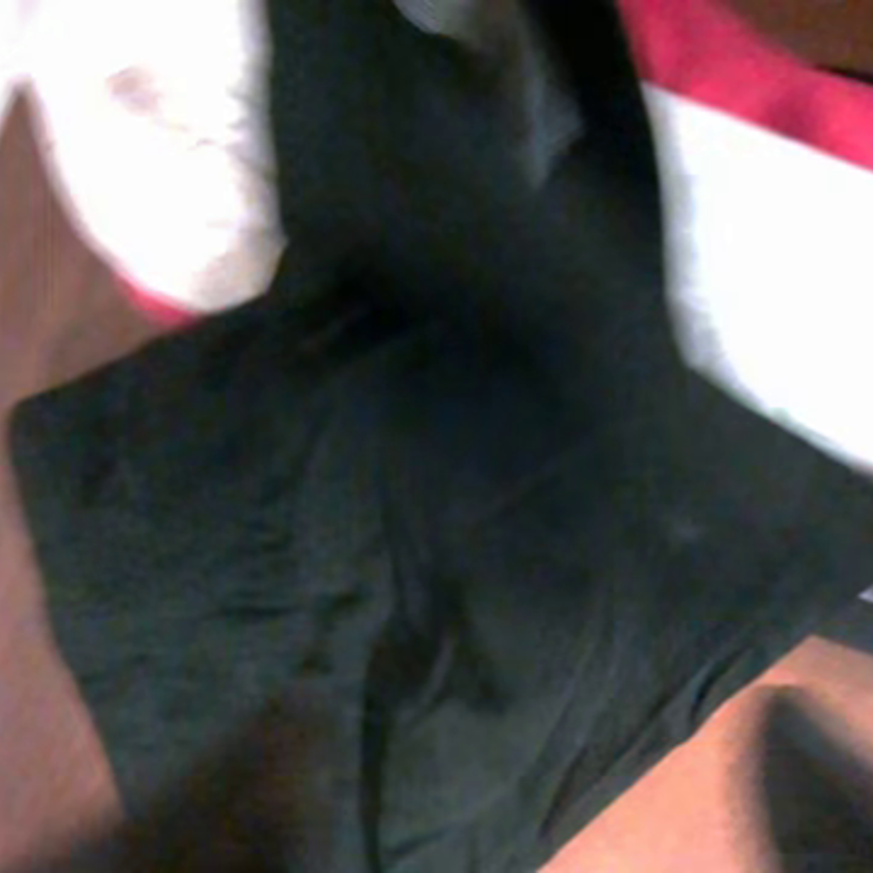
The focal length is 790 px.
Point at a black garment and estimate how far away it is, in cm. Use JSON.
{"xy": [408, 510], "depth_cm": 38.7}
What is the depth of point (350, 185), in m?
0.372
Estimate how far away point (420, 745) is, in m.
0.370
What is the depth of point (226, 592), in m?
0.398
